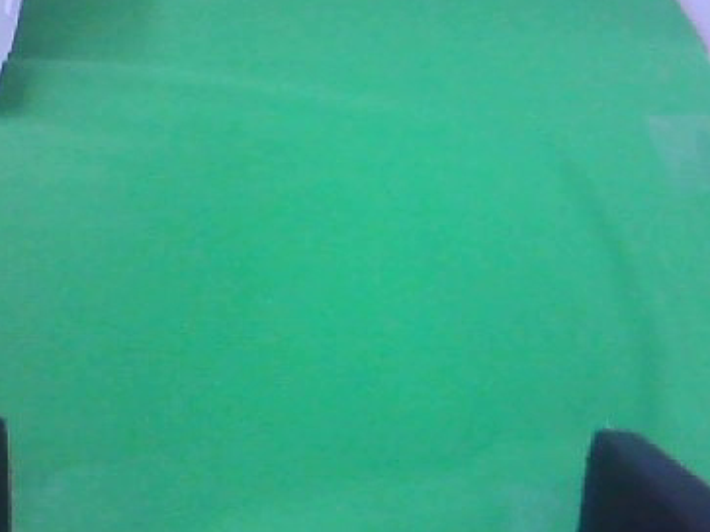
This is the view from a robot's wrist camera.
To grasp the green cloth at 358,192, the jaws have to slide right.
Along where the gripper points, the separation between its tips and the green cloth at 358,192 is 13.9 in.
